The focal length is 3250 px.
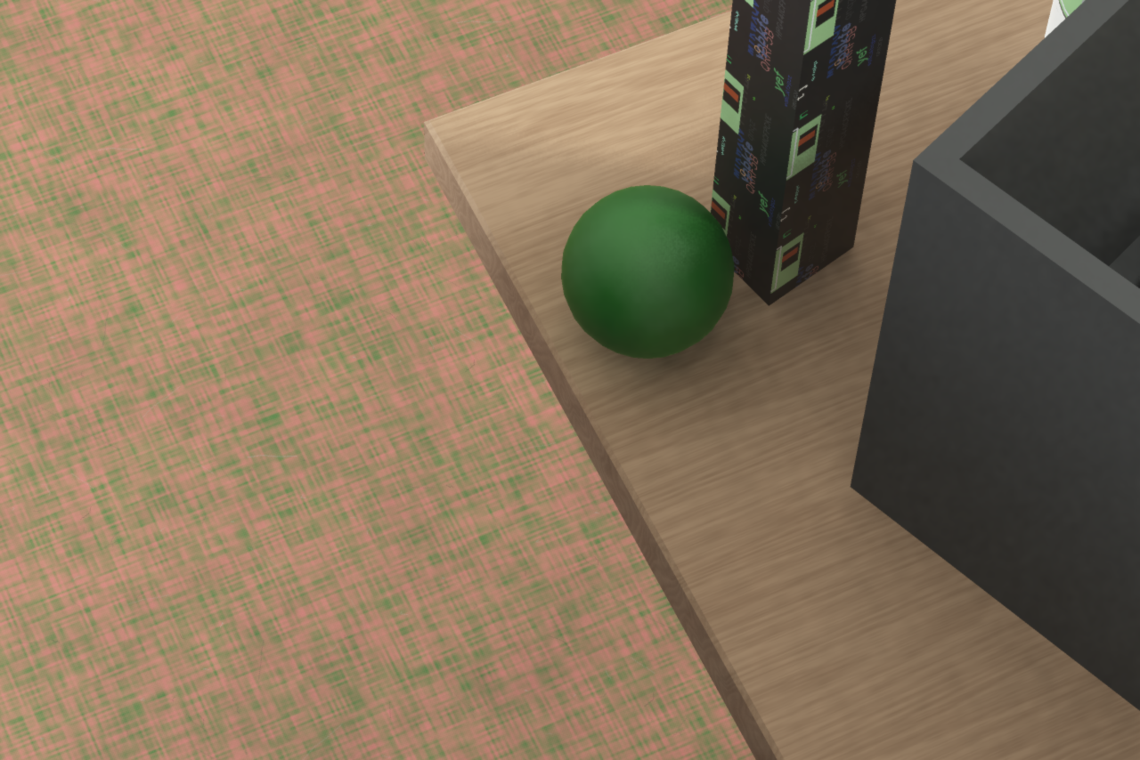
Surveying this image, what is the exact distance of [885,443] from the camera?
1242 millimetres

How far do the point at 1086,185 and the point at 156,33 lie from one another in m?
1.222

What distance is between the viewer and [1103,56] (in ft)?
3.791

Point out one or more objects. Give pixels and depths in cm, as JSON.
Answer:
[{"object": "ball", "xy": [647, 271], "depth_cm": 126.2}]

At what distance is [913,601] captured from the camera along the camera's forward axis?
4.131ft

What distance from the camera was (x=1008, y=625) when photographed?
1.254 meters

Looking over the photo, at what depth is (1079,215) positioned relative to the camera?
126.0 centimetres

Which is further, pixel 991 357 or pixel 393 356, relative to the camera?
pixel 393 356

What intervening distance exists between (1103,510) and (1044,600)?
0.272ft

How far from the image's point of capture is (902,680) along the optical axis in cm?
124.1

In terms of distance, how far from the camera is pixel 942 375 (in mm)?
1178

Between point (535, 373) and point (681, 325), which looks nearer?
point (681, 325)

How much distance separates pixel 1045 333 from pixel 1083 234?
0.179m

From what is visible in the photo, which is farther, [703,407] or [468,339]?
[468,339]

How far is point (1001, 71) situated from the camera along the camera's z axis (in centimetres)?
139.7

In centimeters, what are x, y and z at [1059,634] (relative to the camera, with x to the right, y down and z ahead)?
(18.7, 9.8, 124.2)

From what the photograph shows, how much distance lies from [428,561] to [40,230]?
1.236 feet

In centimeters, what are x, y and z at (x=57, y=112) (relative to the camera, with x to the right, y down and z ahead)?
(-36.3, -19.0, 230.4)
